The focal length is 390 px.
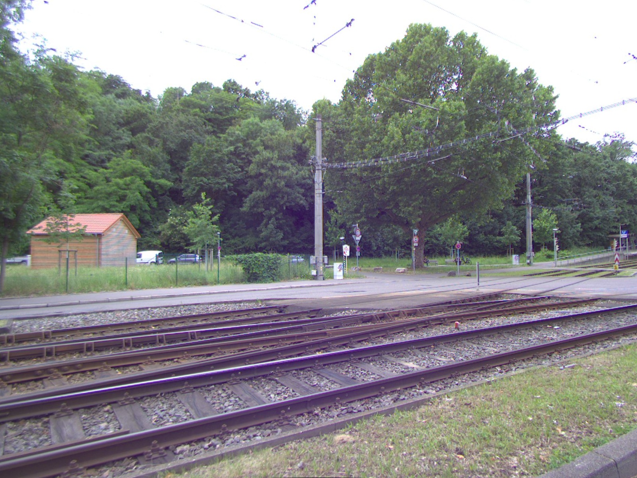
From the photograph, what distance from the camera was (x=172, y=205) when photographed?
51.9 metres

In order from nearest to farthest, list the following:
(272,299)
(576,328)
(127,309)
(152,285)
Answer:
(576,328) → (127,309) → (272,299) → (152,285)

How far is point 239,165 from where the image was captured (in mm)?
56899

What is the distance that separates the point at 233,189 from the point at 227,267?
29.8 meters

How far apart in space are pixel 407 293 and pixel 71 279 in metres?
16.2

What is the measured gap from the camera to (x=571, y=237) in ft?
206

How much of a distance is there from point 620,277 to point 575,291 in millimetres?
10260

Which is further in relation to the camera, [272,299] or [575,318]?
[272,299]

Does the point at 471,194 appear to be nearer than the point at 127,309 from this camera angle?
No

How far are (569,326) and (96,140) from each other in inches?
2282

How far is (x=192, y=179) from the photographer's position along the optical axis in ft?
171

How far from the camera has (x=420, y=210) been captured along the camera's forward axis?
38551mm

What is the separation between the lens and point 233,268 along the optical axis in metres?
24.5

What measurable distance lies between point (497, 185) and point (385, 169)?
459 inches

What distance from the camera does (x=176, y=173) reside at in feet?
194

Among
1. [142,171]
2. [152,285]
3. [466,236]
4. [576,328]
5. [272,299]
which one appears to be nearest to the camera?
[576,328]

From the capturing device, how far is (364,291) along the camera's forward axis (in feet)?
50.1

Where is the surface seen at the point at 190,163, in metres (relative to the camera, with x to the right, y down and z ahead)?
(-17.14, -9.72, 52.47)

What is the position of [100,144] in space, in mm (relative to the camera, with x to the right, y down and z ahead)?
(-32136, -13270, 57957)

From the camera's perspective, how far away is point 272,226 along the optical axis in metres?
50.8

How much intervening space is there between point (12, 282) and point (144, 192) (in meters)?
38.4

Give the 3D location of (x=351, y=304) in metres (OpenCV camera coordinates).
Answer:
(0.95, 1.83, 11.34)

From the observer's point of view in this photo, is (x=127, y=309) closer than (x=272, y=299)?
Yes
